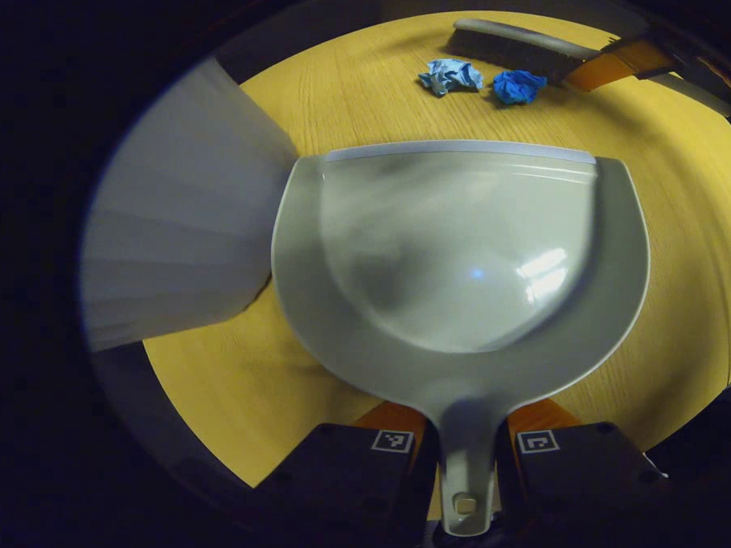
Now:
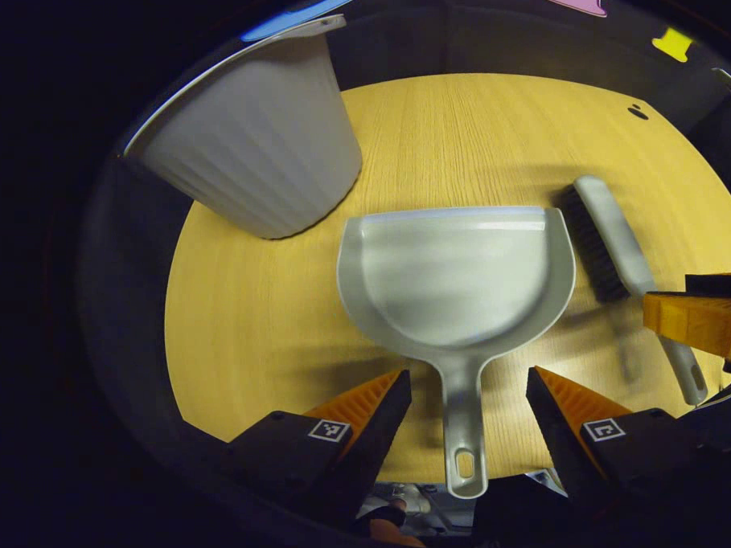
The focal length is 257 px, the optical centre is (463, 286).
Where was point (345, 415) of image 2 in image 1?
on the gripper
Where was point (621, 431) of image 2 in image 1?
on the gripper
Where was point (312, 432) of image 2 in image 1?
on the gripper
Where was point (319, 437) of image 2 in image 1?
on the gripper
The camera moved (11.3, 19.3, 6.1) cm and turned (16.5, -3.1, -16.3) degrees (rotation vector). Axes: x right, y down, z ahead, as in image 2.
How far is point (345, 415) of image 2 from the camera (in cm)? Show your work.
Same point in image 1: it moves with the camera, so can't triangulate
Depth by eye ≈ 9.2 cm
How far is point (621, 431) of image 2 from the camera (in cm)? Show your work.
Same point in image 1: it moves with the camera, so can't triangulate
Depth by eye ≈ 6.6 cm
